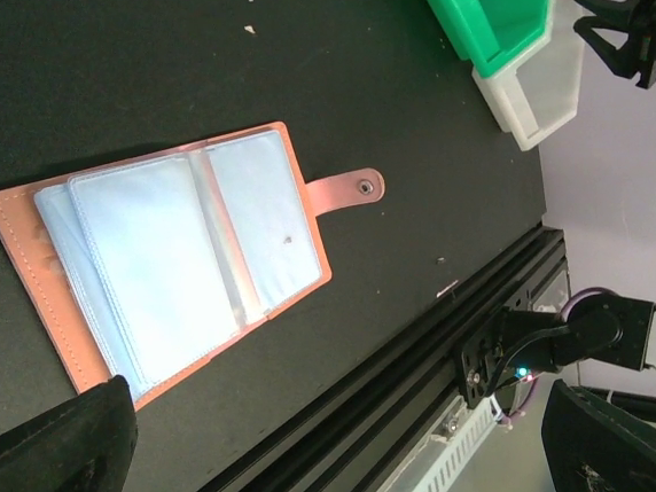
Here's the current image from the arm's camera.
Q: How much distance separates the camera from the spot at column 220, row 325? A rough figure will do.
A: 225 mm
Q: Any idea how far the salmon-pink card holder near column 164, row 272 is from the black rail near column 427, row 351? A rough figure will do.
A: 265 mm
Q: Estimate, in the real 3D scene, the distance from the spot at column 210, row 460 to the spot at column 467, row 171. A rough figure will do.
A: 361 mm
Q: Tell me how far into the scene the black rail near column 427, row 351 sits, measured from the camera. A rough figure will do.
A: 397 mm
Q: how far away is the spot at column 346, row 319 from the spot at column 13, row 338
A rough figure will do.
A: 196 mm
